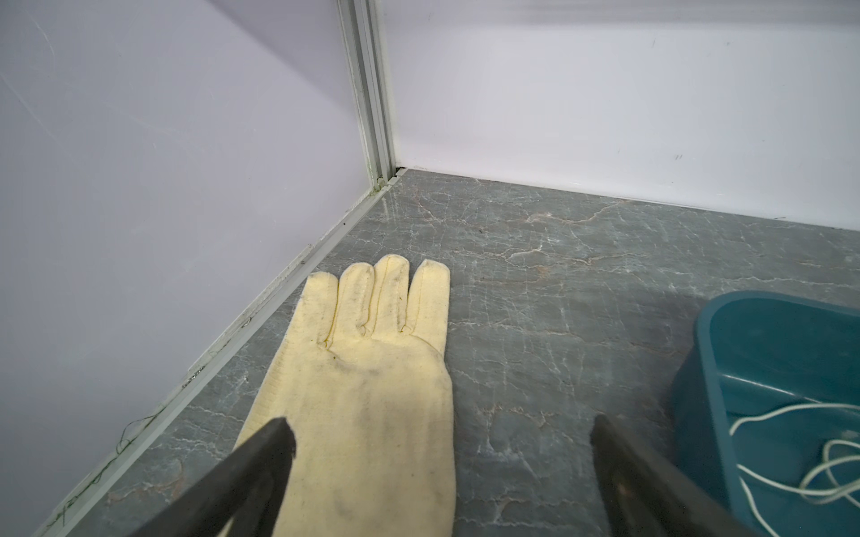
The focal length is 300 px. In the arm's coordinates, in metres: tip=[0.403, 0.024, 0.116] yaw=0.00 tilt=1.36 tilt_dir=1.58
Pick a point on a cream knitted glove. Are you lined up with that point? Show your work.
Cream knitted glove: at (372, 395)
Where the gripper would land if it went straight down: (440, 524)
Offset right in the picture ≈ -0.044 m
Offset up in the picture ≈ 0.065 m
Picture right, in the arm's axes = (cos(yaw), sin(yaw)) = (cos(0.00), sin(0.00)) = (1.000, 0.000)
Picture up, in the arm's axes = (-sin(yaw), cos(yaw)) = (0.000, 1.000)
Move = offset right × picture right + offset up × picture up = -0.044 × (1.000, 0.000) + 0.065 × (0.000, 1.000) = (-0.044, 0.065) m
Goal = tip + move = (0.403, 0.024) + (-0.044, 0.065) = (0.359, 0.089) m
Length of the move = √((-0.044)² + 0.065²) = 0.078 m
Lined up (within 0.02 m)? 0.078 ≥ 0.02, so no
